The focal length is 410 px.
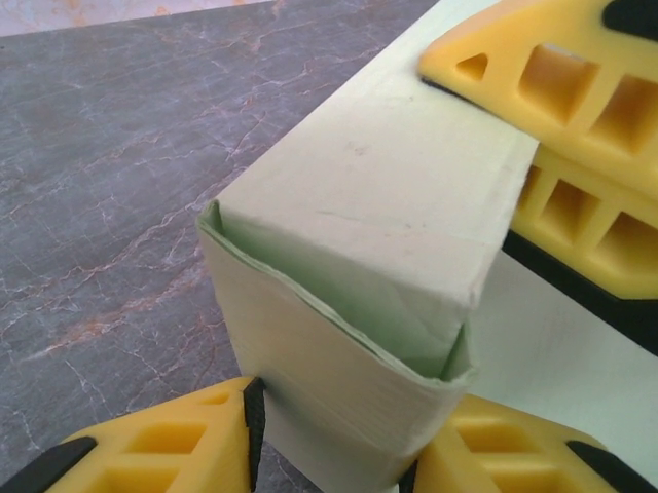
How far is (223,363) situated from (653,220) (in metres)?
0.147

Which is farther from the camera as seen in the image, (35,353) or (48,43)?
(48,43)

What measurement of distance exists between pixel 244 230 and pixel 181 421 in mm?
36

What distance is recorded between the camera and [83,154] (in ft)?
0.800

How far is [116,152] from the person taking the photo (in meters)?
0.246

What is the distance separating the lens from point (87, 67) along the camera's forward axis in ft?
1.010

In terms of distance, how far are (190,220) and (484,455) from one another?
0.606 ft

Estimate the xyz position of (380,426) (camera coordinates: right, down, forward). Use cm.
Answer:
(1.0, 3.0, 6.7)

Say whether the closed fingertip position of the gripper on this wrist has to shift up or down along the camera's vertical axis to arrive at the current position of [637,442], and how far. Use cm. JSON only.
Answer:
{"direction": "down", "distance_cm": 3.6}

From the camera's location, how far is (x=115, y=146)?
0.249 meters

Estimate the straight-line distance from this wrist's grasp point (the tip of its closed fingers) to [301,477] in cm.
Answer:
6.6

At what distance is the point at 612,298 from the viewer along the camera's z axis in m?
0.071

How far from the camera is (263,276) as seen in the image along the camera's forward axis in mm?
63

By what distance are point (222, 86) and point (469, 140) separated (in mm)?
262

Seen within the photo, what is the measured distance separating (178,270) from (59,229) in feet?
0.238

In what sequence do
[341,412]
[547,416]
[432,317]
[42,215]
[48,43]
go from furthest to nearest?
[48,43], [42,215], [547,416], [341,412], [432,317]

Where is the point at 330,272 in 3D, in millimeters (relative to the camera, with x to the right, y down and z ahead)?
(1, 4, 59)

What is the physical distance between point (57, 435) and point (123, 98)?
0.225 metres

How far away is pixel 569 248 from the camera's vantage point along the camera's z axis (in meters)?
0.073

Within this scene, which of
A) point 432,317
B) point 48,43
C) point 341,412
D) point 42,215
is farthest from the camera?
point 48,43

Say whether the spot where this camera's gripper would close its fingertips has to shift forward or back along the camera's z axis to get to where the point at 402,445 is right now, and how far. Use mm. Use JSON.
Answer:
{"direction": "back", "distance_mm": 26}

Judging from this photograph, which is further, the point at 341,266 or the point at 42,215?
the point at 42,215

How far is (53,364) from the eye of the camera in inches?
6.43

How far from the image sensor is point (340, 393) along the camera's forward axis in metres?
0.069

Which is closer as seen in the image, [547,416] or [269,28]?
[547,416]

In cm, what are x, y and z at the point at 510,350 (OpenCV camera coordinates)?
(7.8, 4.3, 16.8)

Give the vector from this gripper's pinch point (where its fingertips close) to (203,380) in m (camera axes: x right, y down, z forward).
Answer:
(-0.049, 0.018, 0.066)
